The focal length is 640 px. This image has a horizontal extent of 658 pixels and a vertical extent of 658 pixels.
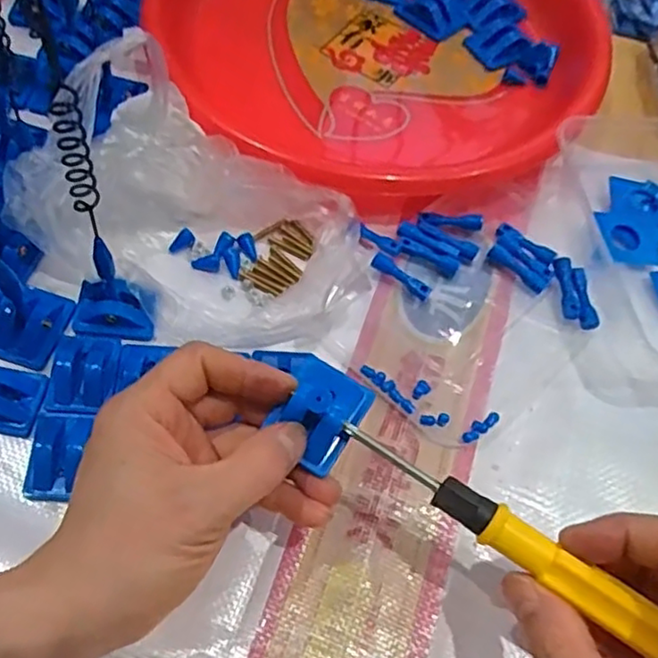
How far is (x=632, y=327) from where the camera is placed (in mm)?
383

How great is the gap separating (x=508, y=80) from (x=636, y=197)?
0.124m

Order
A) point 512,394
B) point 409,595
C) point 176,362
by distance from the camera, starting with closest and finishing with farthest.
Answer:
point 176,362 < point 409,595 < point 512,394

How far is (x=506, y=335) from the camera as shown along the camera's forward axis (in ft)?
1.218

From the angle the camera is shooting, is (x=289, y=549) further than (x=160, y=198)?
No

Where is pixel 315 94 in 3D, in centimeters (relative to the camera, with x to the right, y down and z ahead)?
(-1.1, -15.7, 45.3)

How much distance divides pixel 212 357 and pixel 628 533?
16.5cm

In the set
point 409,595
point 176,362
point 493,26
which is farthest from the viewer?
point 493,26

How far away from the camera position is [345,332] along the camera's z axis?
1.189 feet

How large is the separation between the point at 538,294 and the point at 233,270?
174mm

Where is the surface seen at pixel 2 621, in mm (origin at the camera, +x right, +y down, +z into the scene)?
(-113, 102, 204)

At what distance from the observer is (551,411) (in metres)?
0.350

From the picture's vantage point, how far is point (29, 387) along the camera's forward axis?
0.314 metres

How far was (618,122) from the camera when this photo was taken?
1.556 ft

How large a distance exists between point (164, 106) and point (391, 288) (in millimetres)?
165

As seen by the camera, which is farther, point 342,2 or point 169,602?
point 342,2

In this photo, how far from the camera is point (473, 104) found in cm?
46.7

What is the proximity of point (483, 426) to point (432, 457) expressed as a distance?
0.030 metres

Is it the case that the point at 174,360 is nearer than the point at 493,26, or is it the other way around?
the point at 174,360

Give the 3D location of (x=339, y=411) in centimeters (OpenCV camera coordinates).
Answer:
(0.4, 3.4, 26.5)

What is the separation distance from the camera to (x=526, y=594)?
0.241 meters

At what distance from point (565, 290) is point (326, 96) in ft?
0.668

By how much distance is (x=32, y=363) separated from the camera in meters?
0.323
